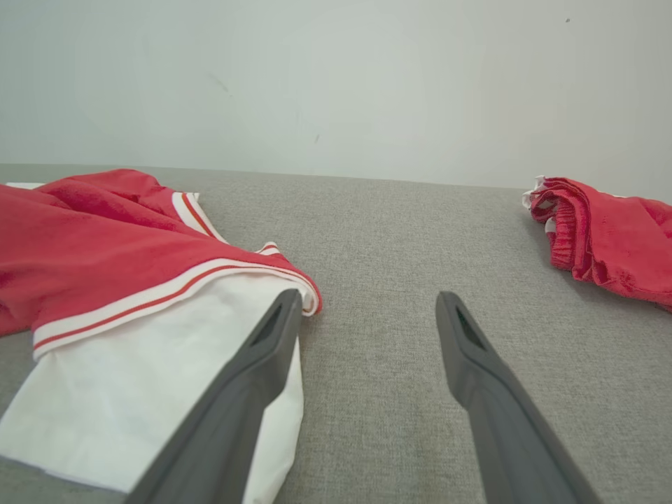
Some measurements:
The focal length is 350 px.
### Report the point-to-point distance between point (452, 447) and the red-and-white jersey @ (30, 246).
About 9.7 in.

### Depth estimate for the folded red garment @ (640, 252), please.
About 8.5 in.

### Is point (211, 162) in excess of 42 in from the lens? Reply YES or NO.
NO.

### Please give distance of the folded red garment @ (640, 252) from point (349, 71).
About 18.0 in.

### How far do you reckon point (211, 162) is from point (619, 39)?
About 26.9 in.

